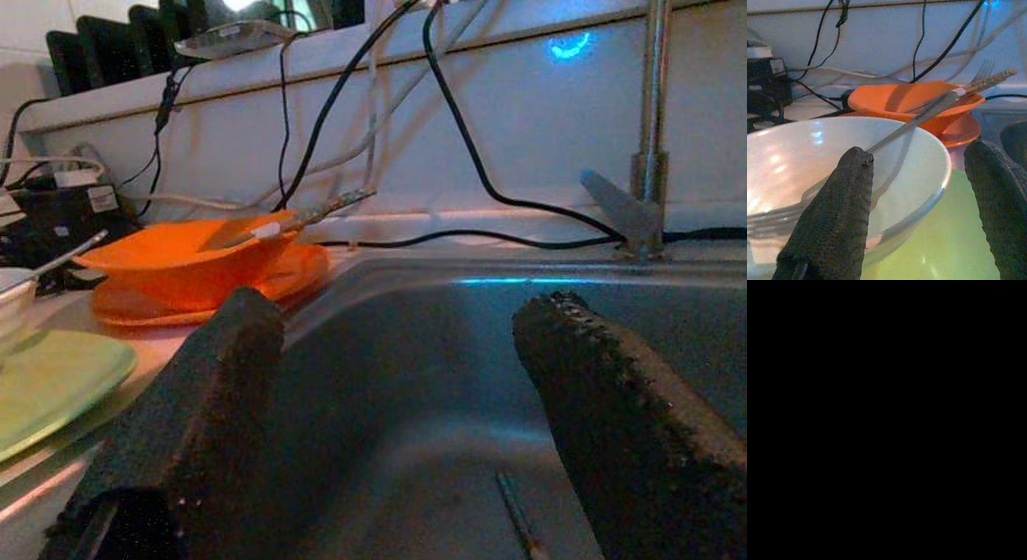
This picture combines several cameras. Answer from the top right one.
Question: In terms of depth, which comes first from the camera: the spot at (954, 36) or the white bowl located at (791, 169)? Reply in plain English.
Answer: That's the white bowl located at (791, 169).

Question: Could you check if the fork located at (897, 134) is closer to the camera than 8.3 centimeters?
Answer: no

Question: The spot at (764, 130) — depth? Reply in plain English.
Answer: 19.9 centimeters or so.

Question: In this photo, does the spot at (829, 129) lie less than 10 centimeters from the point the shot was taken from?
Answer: no

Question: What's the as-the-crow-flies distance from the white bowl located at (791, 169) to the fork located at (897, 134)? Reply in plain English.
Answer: ~9.0 centimeters

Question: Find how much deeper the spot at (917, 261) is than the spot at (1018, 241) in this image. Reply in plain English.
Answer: Looks like 9.9 centimeters.

